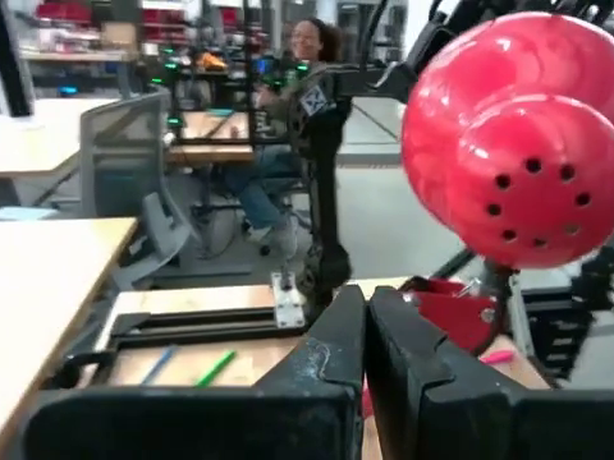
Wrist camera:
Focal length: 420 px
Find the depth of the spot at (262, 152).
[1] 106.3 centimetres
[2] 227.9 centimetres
[2]
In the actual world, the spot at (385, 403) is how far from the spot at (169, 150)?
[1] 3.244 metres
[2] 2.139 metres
[2]
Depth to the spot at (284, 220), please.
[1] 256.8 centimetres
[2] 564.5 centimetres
[1]
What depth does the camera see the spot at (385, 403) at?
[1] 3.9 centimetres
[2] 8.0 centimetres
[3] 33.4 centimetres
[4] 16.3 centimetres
[2]
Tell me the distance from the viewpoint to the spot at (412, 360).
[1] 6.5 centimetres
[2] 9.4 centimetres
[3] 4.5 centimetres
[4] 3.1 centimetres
[1]
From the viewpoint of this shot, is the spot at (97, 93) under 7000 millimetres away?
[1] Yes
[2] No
[1]
